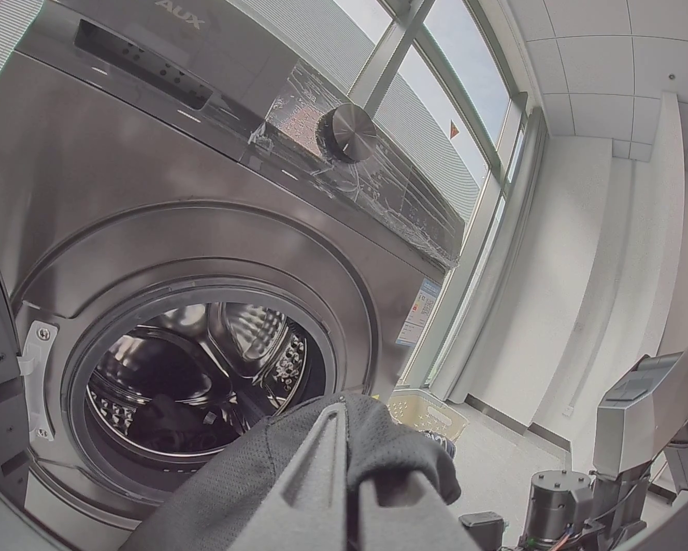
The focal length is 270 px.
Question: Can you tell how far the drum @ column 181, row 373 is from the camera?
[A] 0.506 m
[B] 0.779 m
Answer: [A] 0.506 m

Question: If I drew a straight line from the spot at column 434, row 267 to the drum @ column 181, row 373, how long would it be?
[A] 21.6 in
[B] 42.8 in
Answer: [A] 21.6 in

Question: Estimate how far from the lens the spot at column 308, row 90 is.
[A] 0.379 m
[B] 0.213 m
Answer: [B] 0.213 m

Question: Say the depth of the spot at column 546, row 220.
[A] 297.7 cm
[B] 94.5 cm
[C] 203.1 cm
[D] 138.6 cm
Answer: [C] 203.1 cm

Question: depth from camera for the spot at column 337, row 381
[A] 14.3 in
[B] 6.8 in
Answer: [A] 14.3 in

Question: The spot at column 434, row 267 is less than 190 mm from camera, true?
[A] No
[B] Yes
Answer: [A] No

